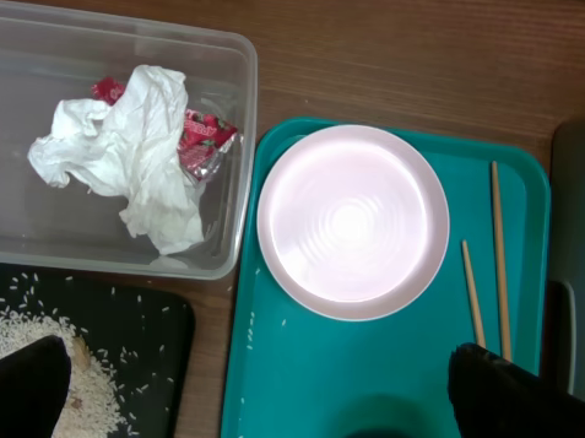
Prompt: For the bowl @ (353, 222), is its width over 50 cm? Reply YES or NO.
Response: NO

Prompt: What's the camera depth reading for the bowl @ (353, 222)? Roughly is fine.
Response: 40 cm

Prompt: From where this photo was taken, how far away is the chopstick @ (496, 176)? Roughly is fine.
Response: 41 cm

